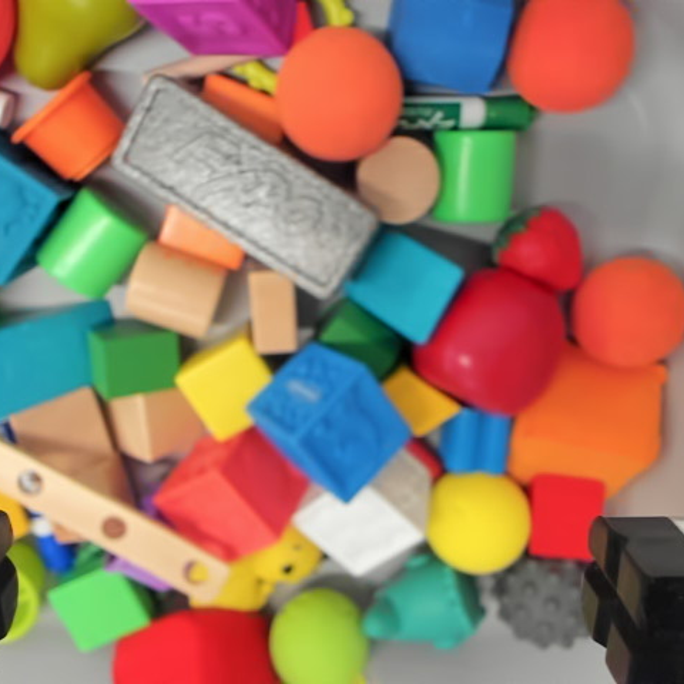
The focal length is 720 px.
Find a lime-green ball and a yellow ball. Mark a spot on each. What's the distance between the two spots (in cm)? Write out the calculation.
Lime-green ball: pixel (319, 647), depth ≈ 42.8 cm
Yellow ball: pixel (479, 530), depth ≈ 40.8 cm
Offset in the image plane ≈ 11.7 cm
Depth offset = 42.8 - 40.8 = 2.0 cm
Straight-line distance = √(offset in the image plane² + depth offset²) = √(11.7² + 2.0²) = 11.9 cm
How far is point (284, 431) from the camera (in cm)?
35.1
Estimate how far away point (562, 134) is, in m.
0.408
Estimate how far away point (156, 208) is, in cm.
40.1
